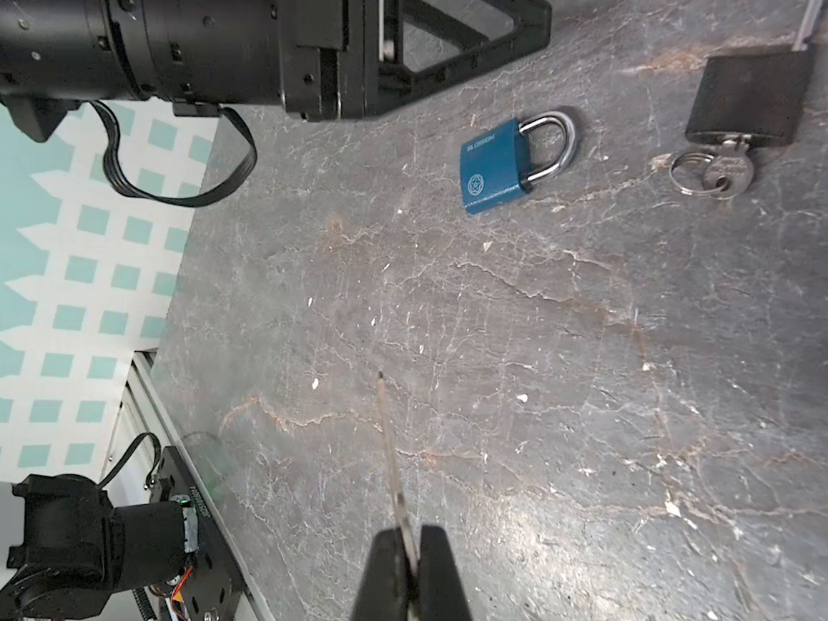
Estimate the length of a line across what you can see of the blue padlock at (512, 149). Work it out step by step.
Actual size ~ 3.5 cm
Opposite edges: (500, 125), (531, 189)
Size in the image = sqrt((531 - 500)**2 + (189 - 125)**2) = 71 px
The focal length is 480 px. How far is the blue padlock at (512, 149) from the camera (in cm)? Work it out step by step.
Distance = focal length * actual size / size in the image = 480 * 3.5 / 71 = 23.7 cm
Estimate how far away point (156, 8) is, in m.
0.165
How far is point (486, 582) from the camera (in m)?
0.225
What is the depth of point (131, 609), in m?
0.523
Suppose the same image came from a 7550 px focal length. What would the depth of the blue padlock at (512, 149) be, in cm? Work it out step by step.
Distance = focal length * actual size / size in the image = 7550 * 3.5 / 71 = 372.2 cm
